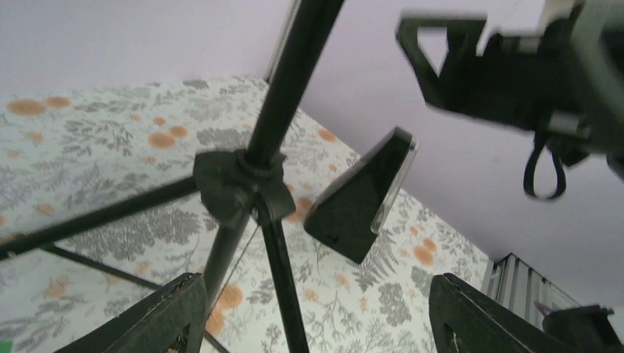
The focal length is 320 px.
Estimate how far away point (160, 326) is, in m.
0.069
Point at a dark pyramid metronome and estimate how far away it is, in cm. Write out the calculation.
Position in the image: (361, 195)
Opposite edges: (329, 247), (399, 128)
Apparent size = sqrt((399 - 329)**2 + (247 - 128)**2) = 138 px
Physical size ~ 20.3 cm
Distance = focal length * physical size / apparent size = 320 * 20.3 / 138 = 47.1 cm
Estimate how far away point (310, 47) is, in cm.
15.2
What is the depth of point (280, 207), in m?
0.191
